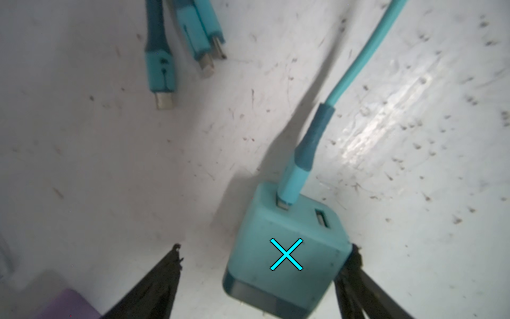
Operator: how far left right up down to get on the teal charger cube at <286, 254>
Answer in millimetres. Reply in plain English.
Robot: Move the gripper 13 mm to the right and 26 mm up.
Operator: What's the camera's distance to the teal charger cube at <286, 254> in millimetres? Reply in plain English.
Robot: Around 67 mm.
